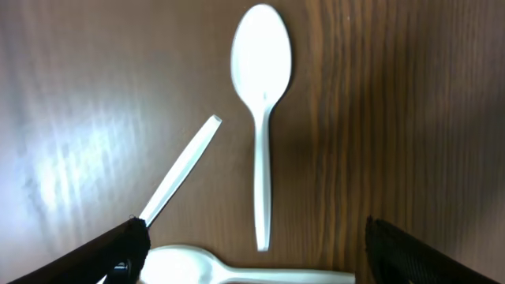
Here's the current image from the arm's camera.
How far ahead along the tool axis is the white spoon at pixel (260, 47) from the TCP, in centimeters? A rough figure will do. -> Around 11 cm forward.
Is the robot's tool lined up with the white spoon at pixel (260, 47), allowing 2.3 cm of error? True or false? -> False
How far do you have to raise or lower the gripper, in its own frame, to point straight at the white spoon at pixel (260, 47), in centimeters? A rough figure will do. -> Shift 5 cm up.
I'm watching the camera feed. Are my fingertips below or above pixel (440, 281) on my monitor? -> In the photo, the fingertips are above pixel (440, 281).
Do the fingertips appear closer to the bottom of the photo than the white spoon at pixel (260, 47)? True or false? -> True.
